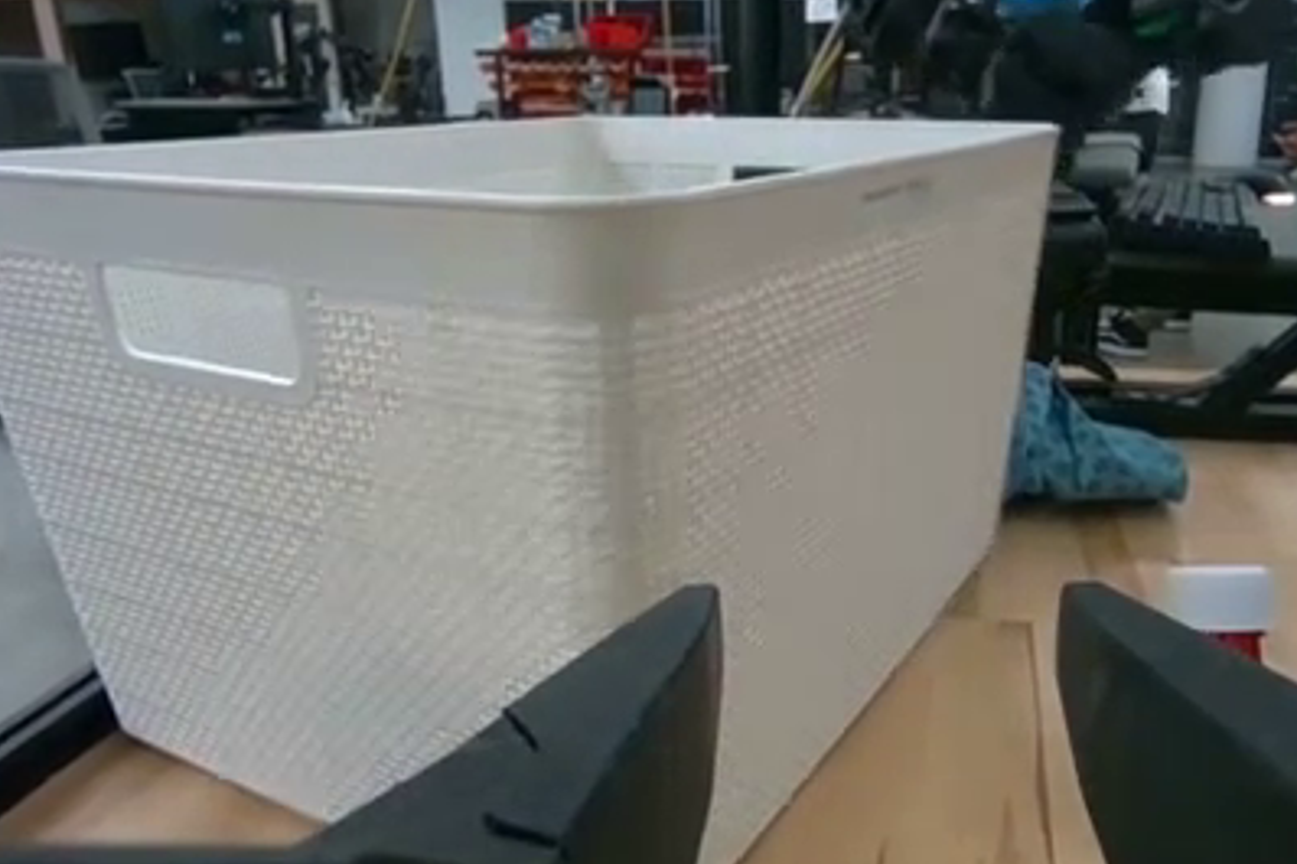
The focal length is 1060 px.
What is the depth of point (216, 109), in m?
3.549
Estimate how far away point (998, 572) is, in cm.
54.3
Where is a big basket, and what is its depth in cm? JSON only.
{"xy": [503, 366], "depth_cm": 24.0}
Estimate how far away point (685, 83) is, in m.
4.878
